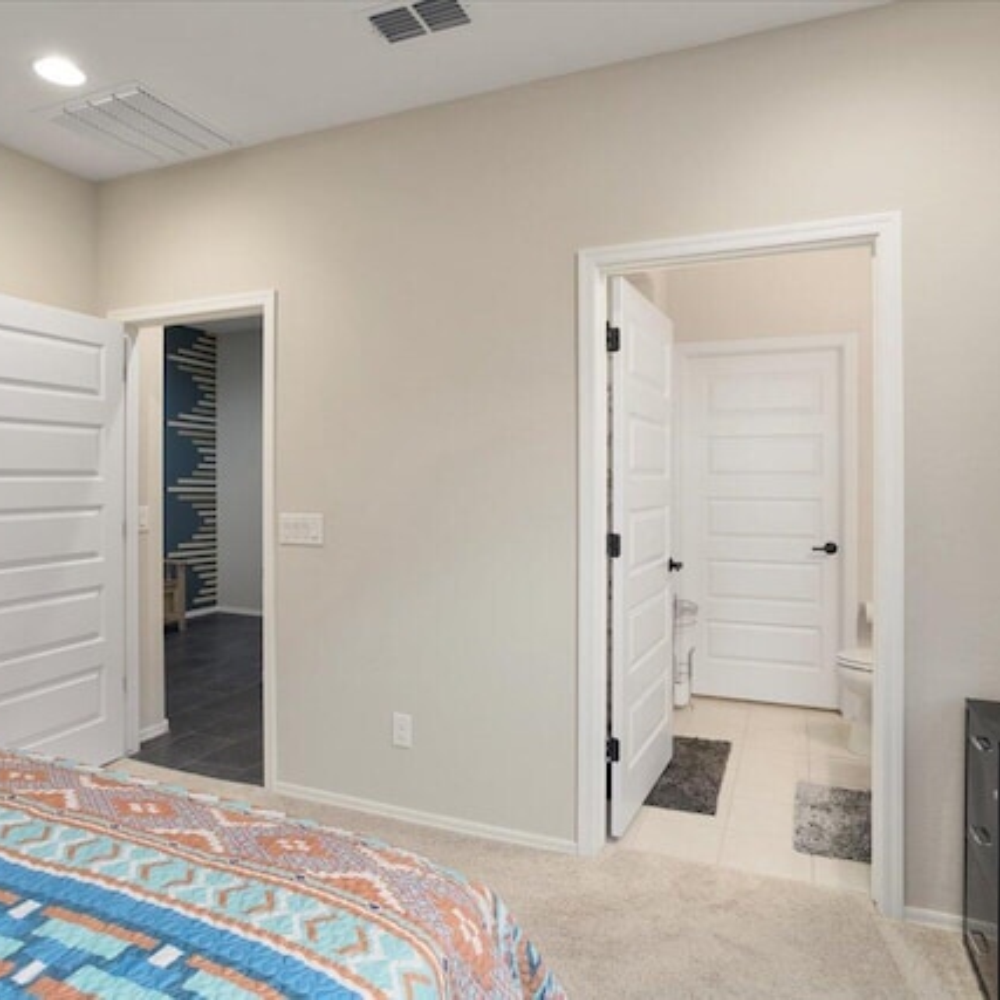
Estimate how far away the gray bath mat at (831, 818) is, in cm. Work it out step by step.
Edges: (832, 785), (832, 859)
True size: about 28.6 cm
Size in pixels = 859 - 785 = 74 px
Focal length: about 750 px
Distance = focal length * true size / size in pixels = 750 * 28.6 / 74 = 289.9 cm
